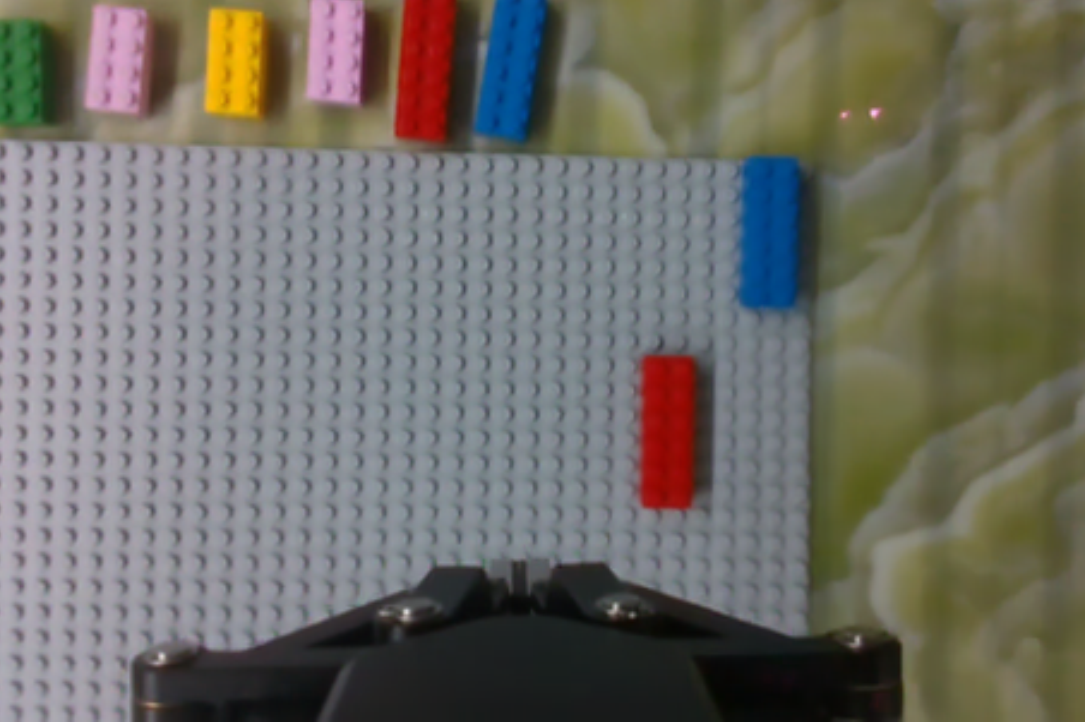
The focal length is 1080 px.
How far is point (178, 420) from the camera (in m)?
0.341
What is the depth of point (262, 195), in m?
0.341
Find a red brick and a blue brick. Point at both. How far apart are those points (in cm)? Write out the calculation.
Red brick: pixel (668, 430), depth ~ 34.0 cm
Blue brick: pixel (771, 231), depth ~ 34.1 cm
Offset across the image ~ 7.1 cm
Depth offset = 34.1 - 34.0 = 0.1 cm
Distance = sqrt(offset across the image**2 + depth offset**2) = sqrt(7.1**2 + 0.1**2) = 7.1 cm
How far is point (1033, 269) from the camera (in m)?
0.355
